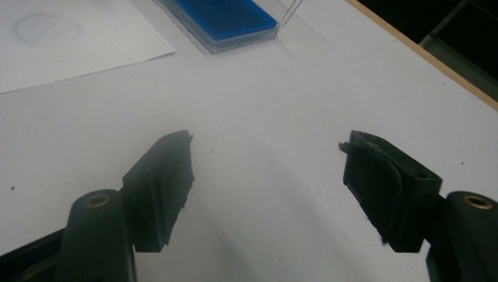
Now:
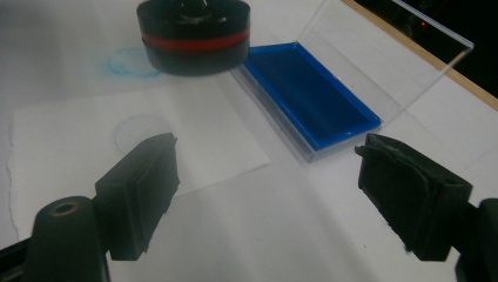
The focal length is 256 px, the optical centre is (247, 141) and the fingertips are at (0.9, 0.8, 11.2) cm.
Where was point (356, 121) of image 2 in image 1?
[254, 21]
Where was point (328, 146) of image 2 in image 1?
[227, 37]
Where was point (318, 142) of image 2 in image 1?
[218, 35]
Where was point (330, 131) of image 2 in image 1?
[229, 26]
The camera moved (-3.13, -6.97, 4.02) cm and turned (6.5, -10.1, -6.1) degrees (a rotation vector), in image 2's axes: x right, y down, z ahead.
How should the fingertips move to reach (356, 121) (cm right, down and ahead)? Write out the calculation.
Same point in image 1: (254, 21)
Lens distortion: small
Corrected for the turn = (254, 21) rotated by (-6.5, 10.1, 6.1) degrees = (310, 56)
Shift in y = 56 - 121 = -65 px
Pixels from centre = 56 - 141 = -85 px
Depth = (focal length * move down - pixels from centre * move ahead) / shift = (256 * (-6.97) - (-85) * 4.02) / (-65) = (-1784.32 - (-341.7)) / (-65) = -1442.62 / (-65) = 22.2 cm
Right of the camera = (x - centre x) * depth / focal length = (356 - 247) * 22.2 / 256 = 9.5 cm
Down from the camera = (y - centre y) * depth / focal length = (121 - 141) * 22.2 / 256 = -1.7 cm
Offset = (right, down, depth) - fingertips = (9.5, -1.7, 22.2) - (0.9, 0.8, 11.2) = (8.6, -2.5, 11.0) cm
Would the fingertips close on that exact spot? no
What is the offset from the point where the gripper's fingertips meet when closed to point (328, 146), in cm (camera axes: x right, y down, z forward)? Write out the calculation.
Same point in image 1: (227, 37)
Lens distortion: small
Corrected for the turn = (227, 37) rotated by (-6.5, 10.1, 6.1) degrees = (281, 70)
Shift in y = 70 - 146 = -76 px
Pixels from centre = 70 - 141 = -71 px
Depth = (focal length * move down - pixels from centre * move ahead) / shift = (256 * (-6.97) - (-71) * 4.02) / (-76) = (-1784.32 - (-285.42)) / (-76) = -1498.9 / (-76) = 19.7 cm
Right of the camera = (x - centre x) * depth / focal length = (328 - 247) * 19.7 / 256 = 6.2 cm
Down from the camera = (y - centre y) * depth / focal length = (146 - 141) * 19.7 / 256 = 0.4 cm
Offset = (right, down, depth) - fingertips = (6.2, 0.4, 19.7) - (0.9, 0.8, 11.2) = (5.3, -0.4, 8.5) cm
Would the fingertips close on that exact spot? no
